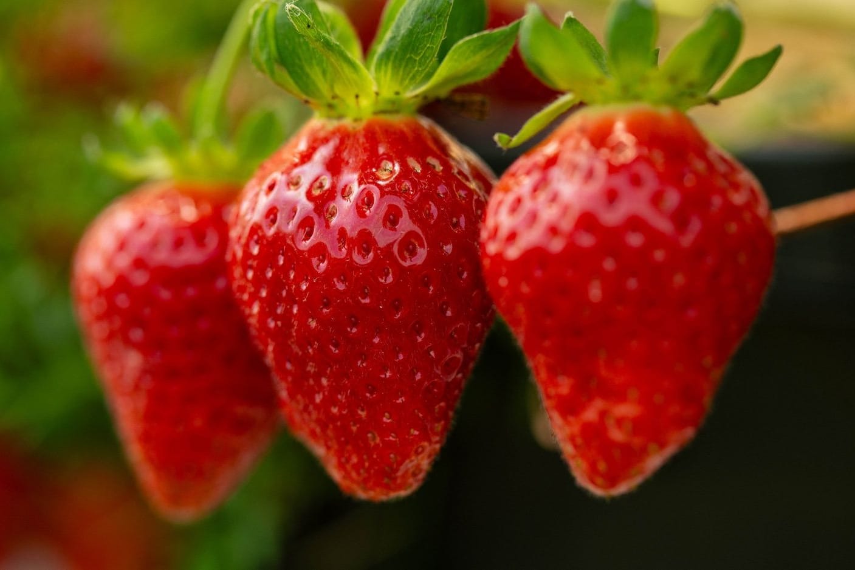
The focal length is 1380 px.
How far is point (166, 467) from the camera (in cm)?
20.9
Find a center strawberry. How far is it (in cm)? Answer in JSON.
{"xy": [367, 290], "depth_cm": 15.0}
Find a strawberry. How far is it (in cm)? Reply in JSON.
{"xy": [174, 344], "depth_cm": 19.3}
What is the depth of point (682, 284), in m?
0.135
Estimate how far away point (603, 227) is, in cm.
13.4
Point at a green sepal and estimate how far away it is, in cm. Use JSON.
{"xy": [470, 61], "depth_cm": 14.9}
